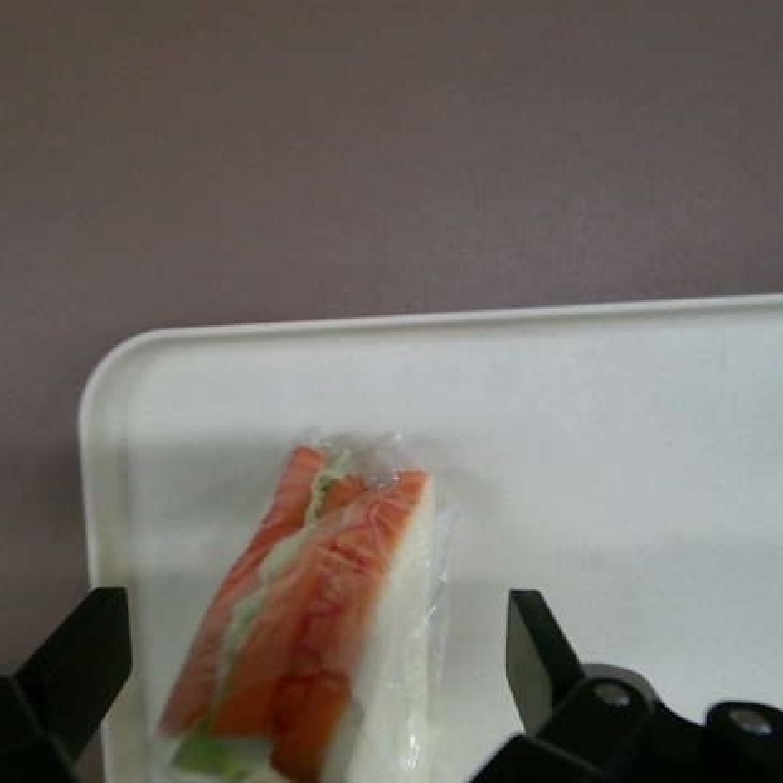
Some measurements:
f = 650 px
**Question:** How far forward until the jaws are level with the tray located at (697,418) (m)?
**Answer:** Around 0.075 metres forward.

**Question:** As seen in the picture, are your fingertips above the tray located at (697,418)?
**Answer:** No.

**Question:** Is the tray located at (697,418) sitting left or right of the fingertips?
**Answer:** Right for the tray located at (697,418).

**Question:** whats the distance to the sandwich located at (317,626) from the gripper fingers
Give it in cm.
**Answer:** The sandwich located at (317,626) is 0.7 centimetres away.

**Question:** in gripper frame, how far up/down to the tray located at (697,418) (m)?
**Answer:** You'd move 0.031 metres up.

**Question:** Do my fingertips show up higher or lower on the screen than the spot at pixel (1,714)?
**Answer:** The fingertips are higher in the picture.

